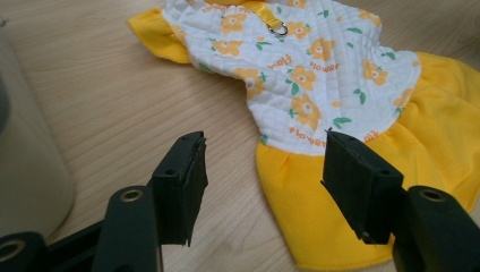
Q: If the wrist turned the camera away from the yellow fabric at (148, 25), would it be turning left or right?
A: right
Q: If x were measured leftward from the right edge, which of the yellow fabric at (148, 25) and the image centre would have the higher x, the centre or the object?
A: the object
